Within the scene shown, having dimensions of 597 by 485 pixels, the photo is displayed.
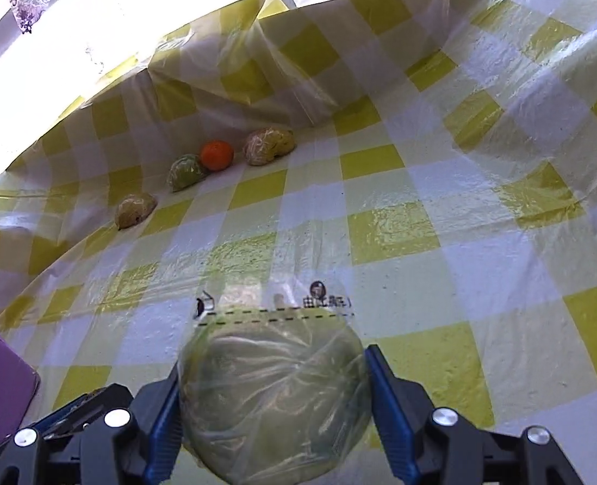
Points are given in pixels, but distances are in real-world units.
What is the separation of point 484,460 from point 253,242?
223 mm

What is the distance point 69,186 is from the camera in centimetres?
44.3

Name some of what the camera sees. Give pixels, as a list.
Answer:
- clear bag (274,402)

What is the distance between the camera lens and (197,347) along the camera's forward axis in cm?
8.8

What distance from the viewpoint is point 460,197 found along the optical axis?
224mm

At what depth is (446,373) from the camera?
132 mm

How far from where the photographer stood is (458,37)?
12.32 inches

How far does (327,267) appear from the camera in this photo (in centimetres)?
21.1

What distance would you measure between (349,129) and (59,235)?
16.58 inches

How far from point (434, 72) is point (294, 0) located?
0.253 m

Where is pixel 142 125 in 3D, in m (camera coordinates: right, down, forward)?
(-0.217, -0.169, 0.417)

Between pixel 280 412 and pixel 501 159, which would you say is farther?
pixel 501 159

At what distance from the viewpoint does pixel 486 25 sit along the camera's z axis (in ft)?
0.899

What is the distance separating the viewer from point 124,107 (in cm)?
40.2

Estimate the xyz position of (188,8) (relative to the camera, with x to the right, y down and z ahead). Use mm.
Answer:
(-175, -395, 438)

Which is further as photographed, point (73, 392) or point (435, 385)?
point (73, 392)

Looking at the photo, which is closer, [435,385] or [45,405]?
[435,385]

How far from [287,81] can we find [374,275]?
0.982ft
